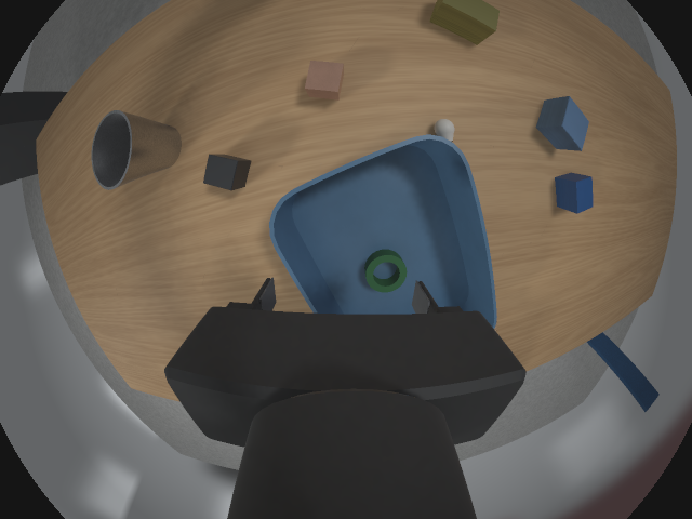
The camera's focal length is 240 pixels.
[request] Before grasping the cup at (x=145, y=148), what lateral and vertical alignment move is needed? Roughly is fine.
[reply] 201 millimeters to the left and 124 millimeters up in the gripper's frame.
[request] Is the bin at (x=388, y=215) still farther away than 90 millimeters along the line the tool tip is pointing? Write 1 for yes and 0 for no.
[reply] 1
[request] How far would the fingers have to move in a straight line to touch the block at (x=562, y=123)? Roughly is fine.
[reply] 322 millimeters in a straight line.
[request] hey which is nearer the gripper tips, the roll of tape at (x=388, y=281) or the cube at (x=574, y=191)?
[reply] The roll of tape is the nearer one.
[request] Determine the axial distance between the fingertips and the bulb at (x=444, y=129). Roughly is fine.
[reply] Approximately 106 millimeters.
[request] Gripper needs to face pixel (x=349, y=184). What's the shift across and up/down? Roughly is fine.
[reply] Just 7 millimeters to the right and 63 millimeters up.
